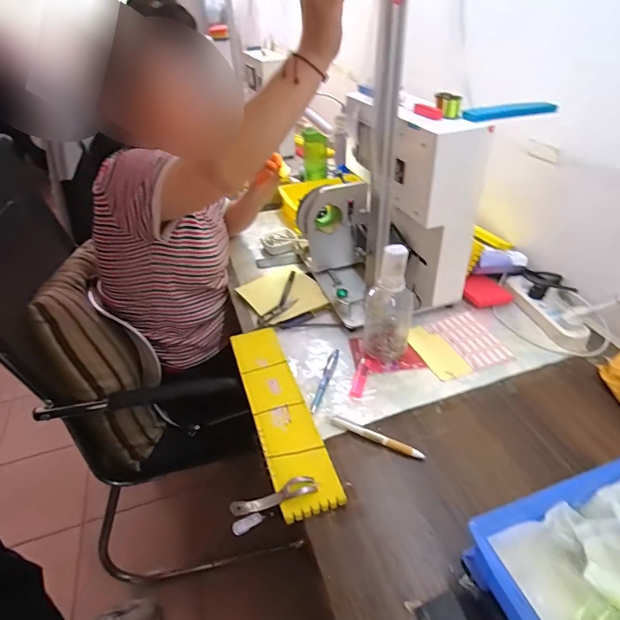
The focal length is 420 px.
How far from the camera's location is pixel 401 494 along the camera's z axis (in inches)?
21.03

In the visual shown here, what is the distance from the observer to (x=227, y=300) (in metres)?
0.946

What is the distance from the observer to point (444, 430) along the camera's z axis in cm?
60.6

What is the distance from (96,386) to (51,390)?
7.5 cm

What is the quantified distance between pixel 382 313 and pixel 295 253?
0.387 metres

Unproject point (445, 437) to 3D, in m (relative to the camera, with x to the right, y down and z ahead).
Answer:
(0.191, 0.180, 0.598)

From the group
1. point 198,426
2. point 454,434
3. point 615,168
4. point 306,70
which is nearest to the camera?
point 306,70

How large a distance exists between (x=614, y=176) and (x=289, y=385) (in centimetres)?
63.6

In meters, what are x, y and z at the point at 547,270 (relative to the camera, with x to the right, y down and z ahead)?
(0.477, -0.079, 0.852)

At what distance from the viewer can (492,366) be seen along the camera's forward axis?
70.2cm

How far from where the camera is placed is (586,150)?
740 mm

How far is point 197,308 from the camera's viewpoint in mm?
909

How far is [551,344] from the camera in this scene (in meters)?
0.739

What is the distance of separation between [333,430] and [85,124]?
4.630ft

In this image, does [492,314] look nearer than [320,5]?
No

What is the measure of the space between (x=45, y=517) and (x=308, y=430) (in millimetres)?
1388

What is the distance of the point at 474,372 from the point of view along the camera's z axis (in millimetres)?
694

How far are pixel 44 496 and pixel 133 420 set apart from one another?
979 millimetres

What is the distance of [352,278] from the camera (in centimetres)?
91.7

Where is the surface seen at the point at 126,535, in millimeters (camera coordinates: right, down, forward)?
(-538, 662, 1245)

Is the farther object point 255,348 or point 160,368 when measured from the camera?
point 160,368

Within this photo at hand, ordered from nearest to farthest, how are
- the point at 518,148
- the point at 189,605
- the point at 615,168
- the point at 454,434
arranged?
the point at 454,434
the point at 615,168
the point at 518,148
the point at 189,605

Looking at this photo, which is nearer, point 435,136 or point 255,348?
point 435,136
